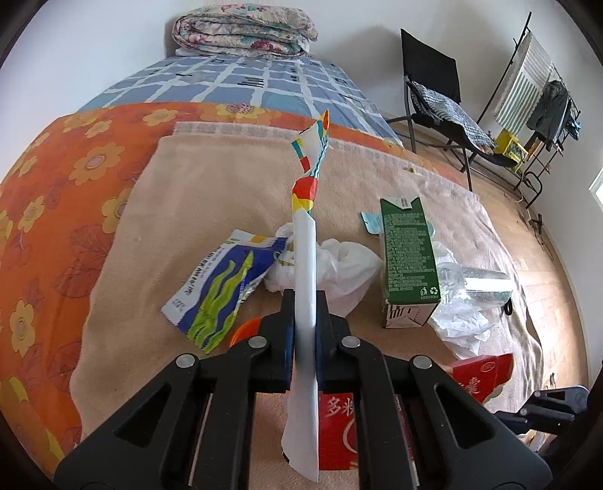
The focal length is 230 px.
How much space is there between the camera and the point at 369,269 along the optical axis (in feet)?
0.547

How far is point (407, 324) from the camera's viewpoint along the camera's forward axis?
0.178m

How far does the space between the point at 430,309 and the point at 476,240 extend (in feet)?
0.917

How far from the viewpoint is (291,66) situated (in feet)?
2.868

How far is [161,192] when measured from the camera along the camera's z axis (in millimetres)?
215

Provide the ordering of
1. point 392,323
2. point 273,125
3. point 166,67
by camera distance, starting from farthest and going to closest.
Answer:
1. point 166,67
2. point 273,125
3. point 392,323

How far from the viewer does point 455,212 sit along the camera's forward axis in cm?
35.1

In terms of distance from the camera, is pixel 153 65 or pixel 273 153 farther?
pixel 153 65

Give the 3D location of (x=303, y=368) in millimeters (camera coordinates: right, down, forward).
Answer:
(1, 53, 85)

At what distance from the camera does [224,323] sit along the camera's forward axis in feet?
0.448

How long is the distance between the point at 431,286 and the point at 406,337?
0.077 meters

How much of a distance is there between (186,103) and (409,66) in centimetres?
135.3

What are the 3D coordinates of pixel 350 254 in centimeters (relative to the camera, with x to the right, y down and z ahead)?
(3.6, 1.2, 17.5)

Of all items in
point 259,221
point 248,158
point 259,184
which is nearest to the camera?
point 259,221

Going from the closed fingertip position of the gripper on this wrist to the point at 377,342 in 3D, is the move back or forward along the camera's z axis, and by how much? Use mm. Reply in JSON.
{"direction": "forward", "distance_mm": 50}

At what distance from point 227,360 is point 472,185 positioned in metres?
1.869

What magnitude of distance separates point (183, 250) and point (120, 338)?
0.096 metres

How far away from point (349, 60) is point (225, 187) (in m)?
1.622

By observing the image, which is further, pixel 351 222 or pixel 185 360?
pixel 351 222

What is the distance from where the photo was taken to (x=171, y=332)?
5.63 inches

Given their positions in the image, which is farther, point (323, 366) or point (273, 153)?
point (273, 153)

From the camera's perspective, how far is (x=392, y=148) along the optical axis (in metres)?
0.477

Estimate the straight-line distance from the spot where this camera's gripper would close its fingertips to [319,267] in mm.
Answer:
40

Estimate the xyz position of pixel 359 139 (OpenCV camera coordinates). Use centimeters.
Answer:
(11.8, -20.4, 44.0)

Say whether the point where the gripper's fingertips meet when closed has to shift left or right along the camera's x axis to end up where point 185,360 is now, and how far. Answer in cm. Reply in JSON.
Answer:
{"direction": "left", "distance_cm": 3.9}

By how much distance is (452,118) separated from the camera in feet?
2.852

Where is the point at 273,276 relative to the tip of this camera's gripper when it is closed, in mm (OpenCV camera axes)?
(-21, -7, 37)
